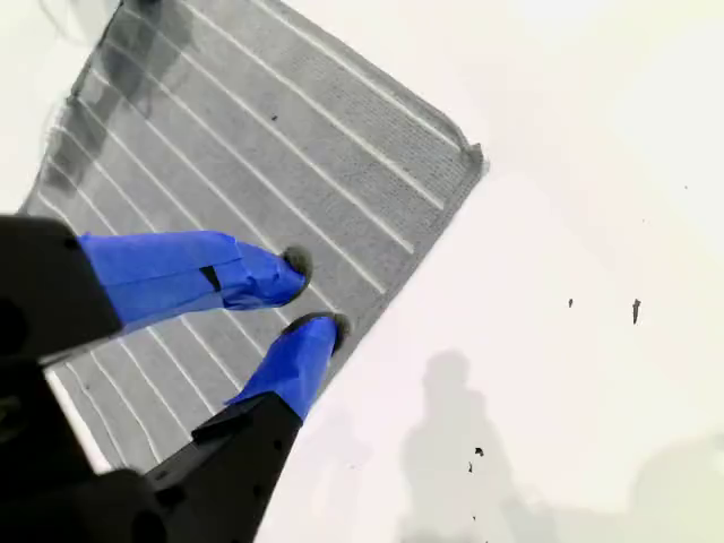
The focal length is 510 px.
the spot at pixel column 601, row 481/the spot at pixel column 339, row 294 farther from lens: The spot at pixel column 339, row 294.
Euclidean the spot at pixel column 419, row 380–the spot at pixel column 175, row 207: 20.6 centimeters.
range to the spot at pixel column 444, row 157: 24.3 centimeters.
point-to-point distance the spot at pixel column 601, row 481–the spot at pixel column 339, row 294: 14.4 centimeters.
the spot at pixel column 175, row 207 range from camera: 34.3 centimeters.
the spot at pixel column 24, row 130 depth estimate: 45.8 centimeters.
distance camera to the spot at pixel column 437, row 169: 24.5 centimeters.
